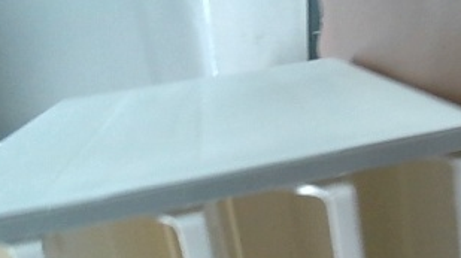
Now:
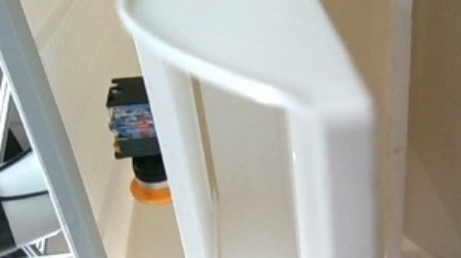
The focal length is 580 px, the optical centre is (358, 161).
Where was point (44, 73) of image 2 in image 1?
out of view
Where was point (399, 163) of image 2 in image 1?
out of view
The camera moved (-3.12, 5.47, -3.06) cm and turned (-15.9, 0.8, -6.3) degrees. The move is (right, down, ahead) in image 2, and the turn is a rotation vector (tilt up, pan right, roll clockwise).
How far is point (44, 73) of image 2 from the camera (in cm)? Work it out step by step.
In image 1: out of view, so can't triangulate
Depth ≈ 30.1 cm
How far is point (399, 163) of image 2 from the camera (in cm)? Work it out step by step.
In image 1: out of view, so can't triangulate
Depth ≈ 36.0 cm
